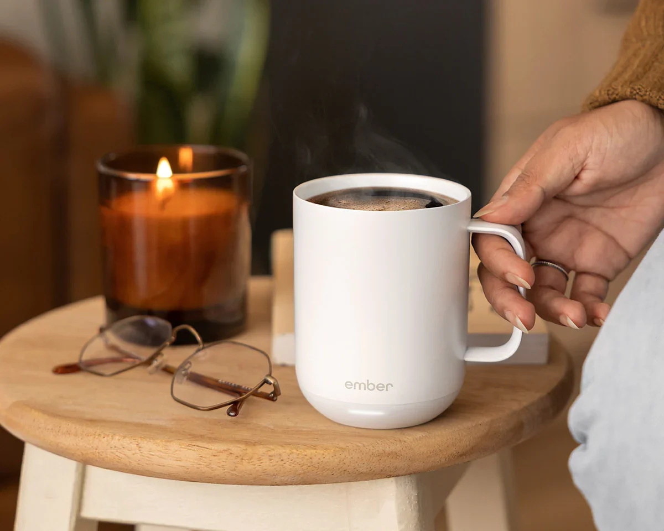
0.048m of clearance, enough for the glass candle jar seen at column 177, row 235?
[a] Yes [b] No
b
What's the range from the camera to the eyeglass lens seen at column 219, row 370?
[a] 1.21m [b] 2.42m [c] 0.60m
c
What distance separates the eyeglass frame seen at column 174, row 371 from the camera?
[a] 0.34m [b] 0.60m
b
